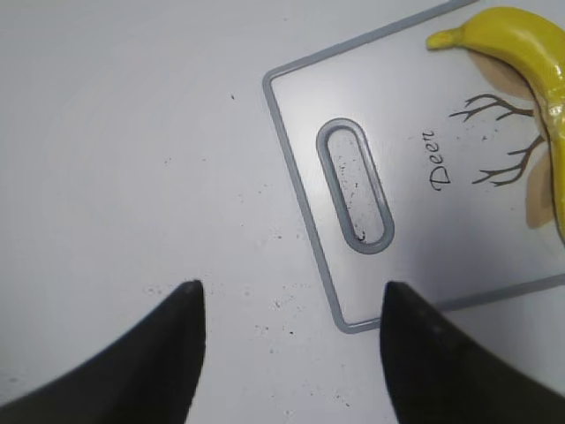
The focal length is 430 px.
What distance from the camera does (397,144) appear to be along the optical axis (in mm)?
352

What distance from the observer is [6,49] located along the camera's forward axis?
1.448ft

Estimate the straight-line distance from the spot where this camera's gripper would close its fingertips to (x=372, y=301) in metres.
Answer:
0.253

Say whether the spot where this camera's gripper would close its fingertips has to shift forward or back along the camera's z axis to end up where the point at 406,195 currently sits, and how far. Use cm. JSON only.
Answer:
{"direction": "forward", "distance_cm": 23.1}

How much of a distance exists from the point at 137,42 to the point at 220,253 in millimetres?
211

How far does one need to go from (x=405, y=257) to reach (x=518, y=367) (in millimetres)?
117

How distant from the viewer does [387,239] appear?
0.354 metres

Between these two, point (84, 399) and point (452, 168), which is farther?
point (452, 168)

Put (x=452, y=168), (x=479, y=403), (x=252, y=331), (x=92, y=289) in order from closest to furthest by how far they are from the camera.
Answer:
(x=479, y=403)
(x=452, y=168)
(x=252, y=331)
(x=92, y=289)

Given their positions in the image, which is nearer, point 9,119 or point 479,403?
point 479,403

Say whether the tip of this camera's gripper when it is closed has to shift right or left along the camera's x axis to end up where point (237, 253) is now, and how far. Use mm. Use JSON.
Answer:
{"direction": "left", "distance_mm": 44}

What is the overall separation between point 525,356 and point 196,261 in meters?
0.278

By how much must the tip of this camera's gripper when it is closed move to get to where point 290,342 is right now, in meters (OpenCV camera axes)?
(0.003, 0.091, 0.255)

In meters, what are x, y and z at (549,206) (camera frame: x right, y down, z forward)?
(0.198, 0.005, 0.327)

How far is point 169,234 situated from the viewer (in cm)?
40.1

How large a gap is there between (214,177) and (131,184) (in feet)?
0.273

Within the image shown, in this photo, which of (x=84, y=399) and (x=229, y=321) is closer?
(x=84, y=399)

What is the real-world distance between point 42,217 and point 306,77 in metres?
0.292

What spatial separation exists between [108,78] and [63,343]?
260 millimetres

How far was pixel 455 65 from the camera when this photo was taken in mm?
342

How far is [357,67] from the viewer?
1.178 ft

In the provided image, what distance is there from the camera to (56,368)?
428 mm

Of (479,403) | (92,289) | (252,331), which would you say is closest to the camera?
(479,403)

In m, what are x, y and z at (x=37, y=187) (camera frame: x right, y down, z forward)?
(-0.245, -0.012, 0.433)

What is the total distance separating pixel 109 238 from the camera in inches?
16.33

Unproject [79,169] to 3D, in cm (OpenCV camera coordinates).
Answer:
(-19.8, -2.9, 42.2)

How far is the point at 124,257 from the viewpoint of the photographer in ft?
1.349
